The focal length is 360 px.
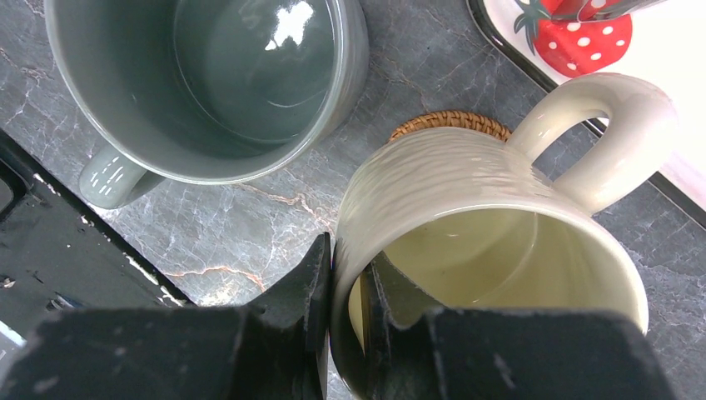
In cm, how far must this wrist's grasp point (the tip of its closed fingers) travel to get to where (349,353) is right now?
4.7

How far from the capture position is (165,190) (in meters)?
0.219

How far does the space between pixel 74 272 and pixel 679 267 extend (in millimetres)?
393

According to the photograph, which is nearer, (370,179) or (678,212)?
(370,179)

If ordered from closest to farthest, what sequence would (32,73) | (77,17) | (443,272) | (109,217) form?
(77,17)
(443,272)
(32,73)
(109,217)

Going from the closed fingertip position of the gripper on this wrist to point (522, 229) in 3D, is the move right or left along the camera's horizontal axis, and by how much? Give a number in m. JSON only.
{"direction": "right", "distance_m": 0.081}

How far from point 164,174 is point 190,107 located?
7.2 cm

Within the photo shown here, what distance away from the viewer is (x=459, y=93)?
191 mm

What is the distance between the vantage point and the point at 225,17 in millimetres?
183

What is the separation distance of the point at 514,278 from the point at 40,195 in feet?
0.916

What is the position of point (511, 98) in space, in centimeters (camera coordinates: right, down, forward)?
(8.5, -5.5, 19.1)

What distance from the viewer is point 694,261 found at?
0.220 m

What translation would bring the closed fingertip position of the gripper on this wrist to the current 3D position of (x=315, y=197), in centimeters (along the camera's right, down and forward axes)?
(-2.0, -1.9, 6.7)

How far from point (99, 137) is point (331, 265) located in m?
0.181

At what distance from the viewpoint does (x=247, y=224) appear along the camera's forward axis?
0.225m

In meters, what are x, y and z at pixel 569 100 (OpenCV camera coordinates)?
(0.073, -0.034, 0.119)

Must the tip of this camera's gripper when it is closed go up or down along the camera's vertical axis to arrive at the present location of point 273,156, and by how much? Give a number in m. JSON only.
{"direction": "up", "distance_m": 0.032}

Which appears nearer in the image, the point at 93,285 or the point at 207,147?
the point at 207,147

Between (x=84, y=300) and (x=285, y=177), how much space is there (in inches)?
6.85

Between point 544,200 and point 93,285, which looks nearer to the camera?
point 544,200

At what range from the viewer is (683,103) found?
184 mm

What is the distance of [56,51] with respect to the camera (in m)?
0.108

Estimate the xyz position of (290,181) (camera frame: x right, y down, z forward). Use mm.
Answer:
(-36, -12, 214)

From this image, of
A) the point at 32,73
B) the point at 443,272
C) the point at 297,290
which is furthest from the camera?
the point at 32,73

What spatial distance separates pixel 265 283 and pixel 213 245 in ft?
0.138

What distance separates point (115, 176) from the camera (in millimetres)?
133

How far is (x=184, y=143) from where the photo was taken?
5.56 inches
